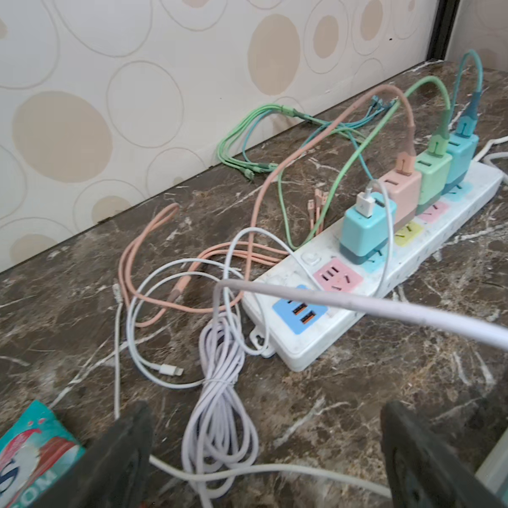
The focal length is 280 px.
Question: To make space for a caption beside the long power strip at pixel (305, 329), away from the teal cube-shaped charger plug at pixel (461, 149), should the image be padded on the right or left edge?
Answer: left

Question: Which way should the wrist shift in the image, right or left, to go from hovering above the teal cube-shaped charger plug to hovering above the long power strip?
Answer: left

